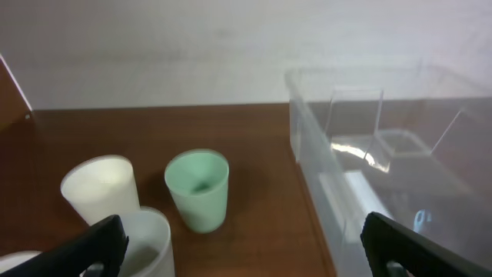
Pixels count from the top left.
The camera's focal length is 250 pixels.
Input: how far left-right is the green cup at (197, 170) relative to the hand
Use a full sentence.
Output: The lateral shift required before the jaws line up with the green cup is 68 millimeters left.
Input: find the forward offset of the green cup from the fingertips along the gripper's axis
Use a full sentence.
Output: Moving straight along its axis, the tool tip reaches the level of the green cup after 219 millimeters.
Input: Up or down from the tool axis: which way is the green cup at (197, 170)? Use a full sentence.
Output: To aim directly at the green cup at (197, 170), the end effector must shift, in its own frame, down.
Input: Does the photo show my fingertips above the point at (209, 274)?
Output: Yes.
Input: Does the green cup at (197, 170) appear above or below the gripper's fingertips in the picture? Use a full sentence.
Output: In the picture, the green cup at (197, 170) is above the gripper's fingertips.
